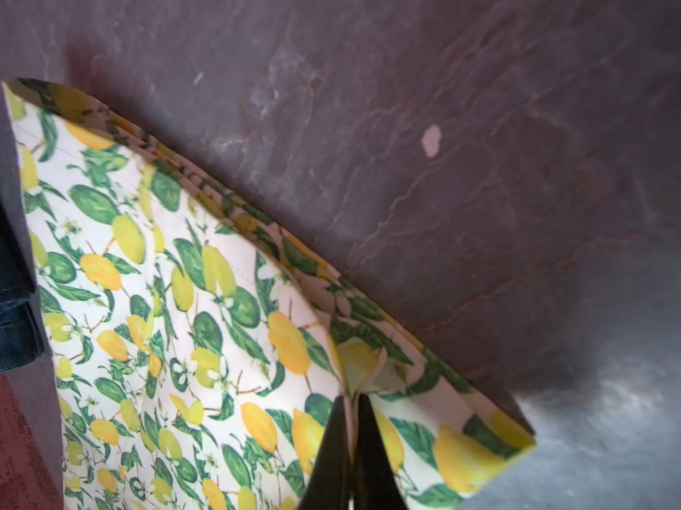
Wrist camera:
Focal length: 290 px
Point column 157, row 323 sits 0.158 metres from the camera.
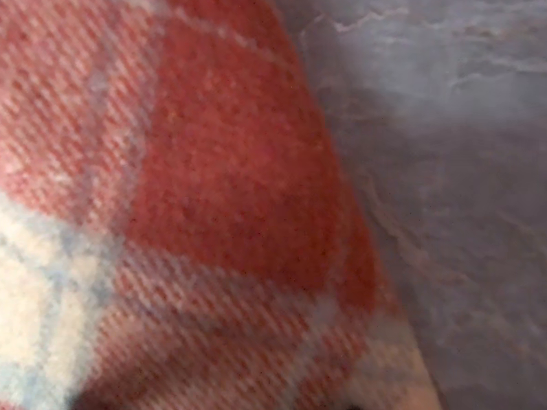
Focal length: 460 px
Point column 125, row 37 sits 0.079 metres from the camera.
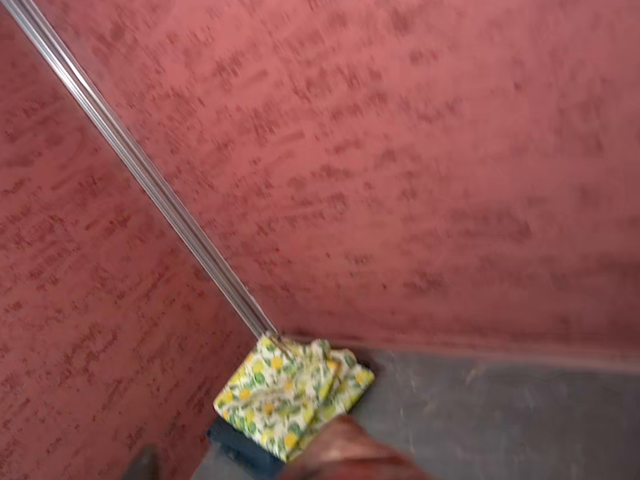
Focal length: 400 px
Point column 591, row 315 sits 0.543 metres from the camera.
